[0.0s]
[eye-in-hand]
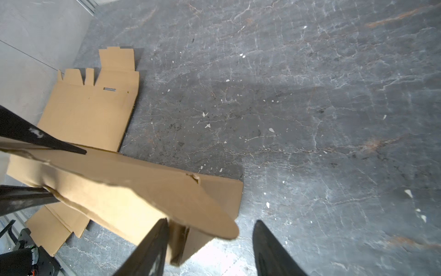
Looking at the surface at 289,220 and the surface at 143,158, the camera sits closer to the surface at 289,220.
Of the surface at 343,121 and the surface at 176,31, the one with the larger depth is the surface at 176,31.
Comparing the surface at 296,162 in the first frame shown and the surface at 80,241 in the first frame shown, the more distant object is the surface at 80,241 in the first frame shown.
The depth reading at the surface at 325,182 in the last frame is 20.3cm.
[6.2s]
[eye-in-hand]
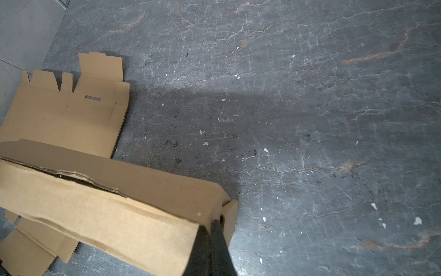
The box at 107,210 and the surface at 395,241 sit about 34.8cm from each other.
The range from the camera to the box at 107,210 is 12.7cm.
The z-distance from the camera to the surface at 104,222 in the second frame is 12.9cm.
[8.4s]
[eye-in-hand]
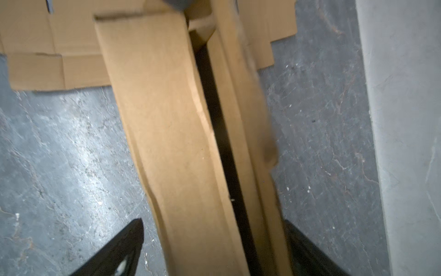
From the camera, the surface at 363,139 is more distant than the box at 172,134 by 27.3cm.
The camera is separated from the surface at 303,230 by 31.7cm.
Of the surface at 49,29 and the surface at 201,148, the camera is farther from the surface at 49,29.
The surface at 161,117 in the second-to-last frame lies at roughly 33.9cm from the camera.
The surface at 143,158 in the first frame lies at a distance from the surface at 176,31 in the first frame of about 29.8cm.
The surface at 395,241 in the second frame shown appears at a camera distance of 20.7cm.
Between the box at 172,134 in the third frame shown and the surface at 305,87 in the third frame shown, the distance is 33.0cm.
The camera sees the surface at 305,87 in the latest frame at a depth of 31.7cm.
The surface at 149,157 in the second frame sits 32.7cm from the camera.
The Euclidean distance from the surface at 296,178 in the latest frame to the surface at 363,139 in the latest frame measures 20.2cm.
